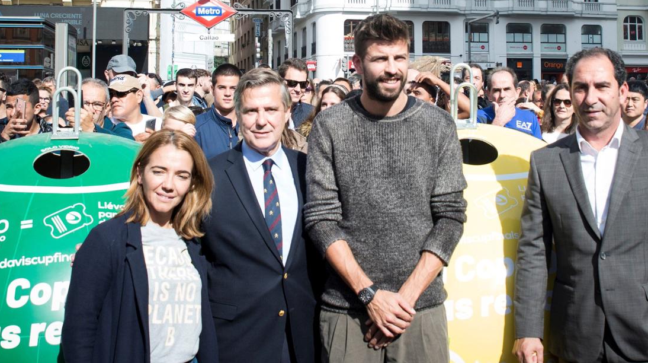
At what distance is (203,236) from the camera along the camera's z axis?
11.0ft

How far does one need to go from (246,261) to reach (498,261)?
4.15 ft

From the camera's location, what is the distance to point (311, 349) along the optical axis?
3.40 m

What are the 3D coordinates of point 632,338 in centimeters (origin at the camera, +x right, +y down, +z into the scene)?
(143, 73, 324)

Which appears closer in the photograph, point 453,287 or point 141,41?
point 453,287

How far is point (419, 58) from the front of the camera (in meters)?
6.18

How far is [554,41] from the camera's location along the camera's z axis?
157 feet

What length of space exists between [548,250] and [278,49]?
57.9 metres

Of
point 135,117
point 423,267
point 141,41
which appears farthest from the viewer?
point 141,41

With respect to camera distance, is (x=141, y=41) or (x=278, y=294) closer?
(x=278, y=294)

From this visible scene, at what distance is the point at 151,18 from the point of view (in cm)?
3568

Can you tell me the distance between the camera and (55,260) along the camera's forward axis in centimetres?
327

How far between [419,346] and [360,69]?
130 cm

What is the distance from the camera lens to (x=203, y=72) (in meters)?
10.8

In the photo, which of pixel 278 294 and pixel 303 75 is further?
pixel 303 75

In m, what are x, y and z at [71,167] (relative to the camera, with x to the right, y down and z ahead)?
(-1.48, -0.08, 4.12)

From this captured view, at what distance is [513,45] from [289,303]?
46.8m

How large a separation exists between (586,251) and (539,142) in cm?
102

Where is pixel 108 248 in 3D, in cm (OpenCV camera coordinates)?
(-91, 28, 297)

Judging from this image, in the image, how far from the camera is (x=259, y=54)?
2699 centimetres

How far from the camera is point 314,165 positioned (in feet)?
10.8

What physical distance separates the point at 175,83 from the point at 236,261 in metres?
7.61

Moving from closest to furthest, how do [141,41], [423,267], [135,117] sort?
[423,267] → [135,117] → [141,41]
